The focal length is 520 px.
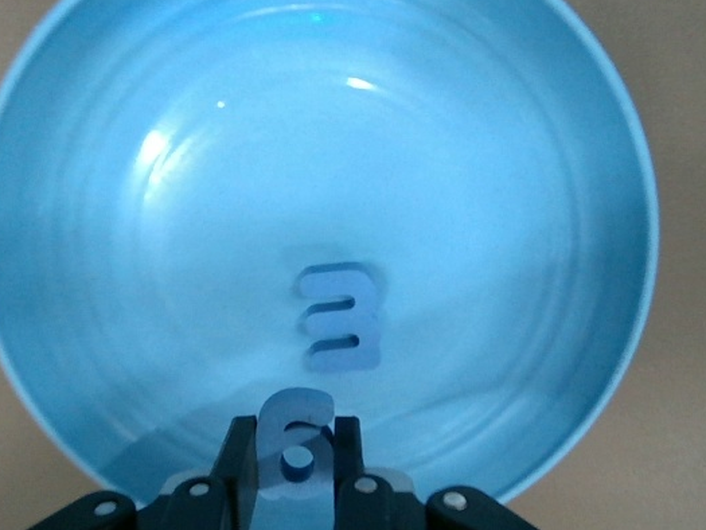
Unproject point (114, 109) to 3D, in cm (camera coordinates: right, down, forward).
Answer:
(-7.1, -4.6, 15.0)

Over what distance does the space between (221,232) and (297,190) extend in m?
0.028

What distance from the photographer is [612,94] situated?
0.463 feet

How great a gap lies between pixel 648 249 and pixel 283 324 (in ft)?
0.370

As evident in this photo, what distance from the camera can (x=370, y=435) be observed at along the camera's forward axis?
18.9 centimetres

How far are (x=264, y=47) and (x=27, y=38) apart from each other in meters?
0.074

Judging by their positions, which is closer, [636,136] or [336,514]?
[336,514]

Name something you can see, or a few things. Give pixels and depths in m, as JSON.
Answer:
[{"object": "small blue letter", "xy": [295, 440], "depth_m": 0.143}]

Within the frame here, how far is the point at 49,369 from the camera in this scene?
0.161 meters

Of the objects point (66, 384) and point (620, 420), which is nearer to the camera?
point (66, 384)

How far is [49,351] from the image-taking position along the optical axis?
161 millimetres

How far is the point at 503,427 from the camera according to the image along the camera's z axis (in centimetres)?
18.0

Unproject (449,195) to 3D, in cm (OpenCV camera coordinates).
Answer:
(3.0, -2.2, 16.4)

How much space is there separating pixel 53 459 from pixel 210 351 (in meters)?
0.082

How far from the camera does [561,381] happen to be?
17.0 cm

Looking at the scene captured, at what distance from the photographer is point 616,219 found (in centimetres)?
15.4

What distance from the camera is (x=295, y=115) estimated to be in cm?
15.6

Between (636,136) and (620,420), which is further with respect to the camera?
(620,420)
